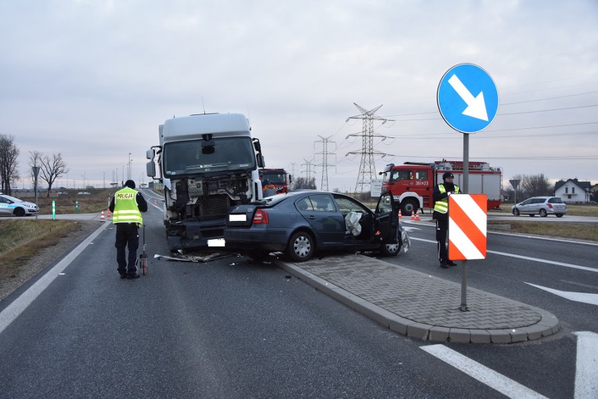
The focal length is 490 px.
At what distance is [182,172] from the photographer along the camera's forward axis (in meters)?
11.5

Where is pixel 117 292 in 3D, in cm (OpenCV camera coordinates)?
(-273, 139, 736)

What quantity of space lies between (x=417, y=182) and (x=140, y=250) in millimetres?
21353

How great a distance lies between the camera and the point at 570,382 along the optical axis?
3.80 m

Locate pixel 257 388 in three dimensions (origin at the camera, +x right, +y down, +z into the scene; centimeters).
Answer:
(-31, 144, 372)

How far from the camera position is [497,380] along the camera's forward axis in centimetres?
384

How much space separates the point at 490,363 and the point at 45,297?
595 centimetres

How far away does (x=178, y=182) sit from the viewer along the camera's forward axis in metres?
11.4

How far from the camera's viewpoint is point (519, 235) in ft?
57.9

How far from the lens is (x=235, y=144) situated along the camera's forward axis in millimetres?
12055

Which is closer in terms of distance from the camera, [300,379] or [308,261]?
[300,379]

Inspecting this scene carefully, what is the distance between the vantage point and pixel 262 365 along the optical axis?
13.8 feet

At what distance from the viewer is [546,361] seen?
4250 millimetres

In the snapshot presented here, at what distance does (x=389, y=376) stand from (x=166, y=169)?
28.9ft

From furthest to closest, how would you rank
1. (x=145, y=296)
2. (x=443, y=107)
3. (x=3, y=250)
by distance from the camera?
(x=3, y=250), (x=145, y=296), (x=443, y=107)

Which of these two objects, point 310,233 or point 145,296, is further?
point 310,233

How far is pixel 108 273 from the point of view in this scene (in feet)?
29.8

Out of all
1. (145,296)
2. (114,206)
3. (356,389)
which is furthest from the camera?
(114,206)

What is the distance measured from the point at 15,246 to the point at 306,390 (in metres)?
16.7

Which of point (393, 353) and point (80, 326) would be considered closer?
point (393, 353)

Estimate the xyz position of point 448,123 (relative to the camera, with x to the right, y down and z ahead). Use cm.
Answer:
(166, -85, 542)

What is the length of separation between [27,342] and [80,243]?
1066 centimetres

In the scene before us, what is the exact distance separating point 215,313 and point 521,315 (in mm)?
3558
